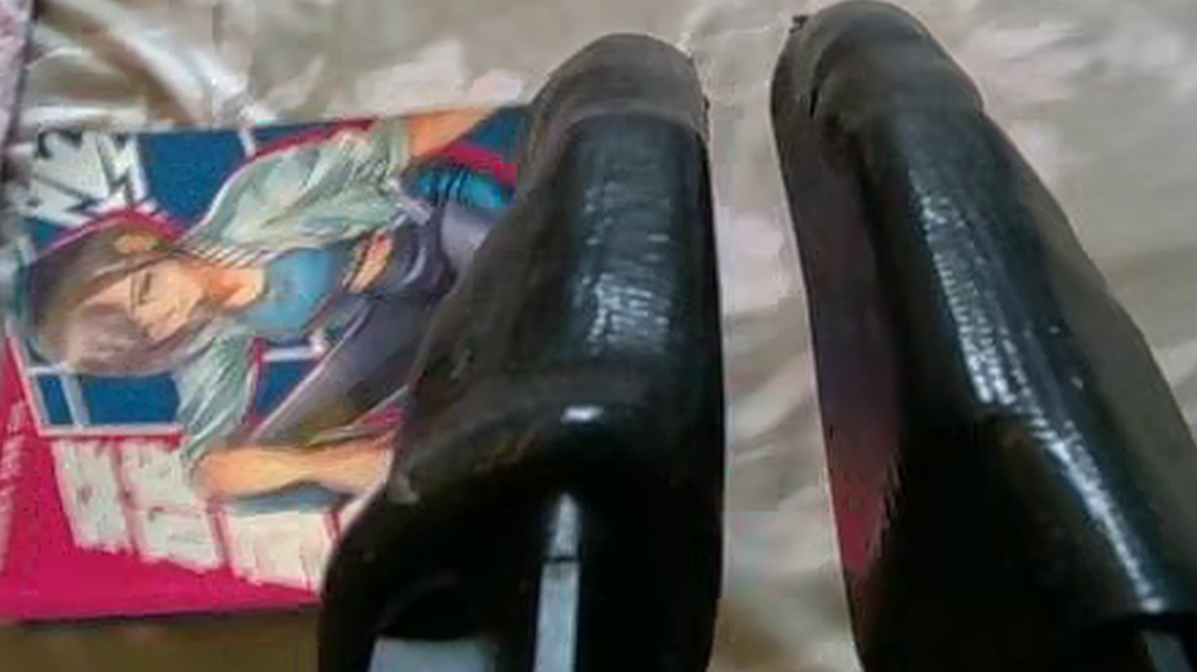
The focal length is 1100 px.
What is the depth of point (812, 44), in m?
0.096
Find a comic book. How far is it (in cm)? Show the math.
Pixel: (224, 295)
Endpoints: (228, 132), (250, 608)
Size in pixels = √((250 − 228)² + (608 − 132)²) = 477 px
Real size ≈ 14.2 cm
Distance = focal length × real size / size in pixels = 1100 × 14.2 / 477 = 32.7 cm
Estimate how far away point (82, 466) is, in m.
0.304
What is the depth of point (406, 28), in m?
0.371
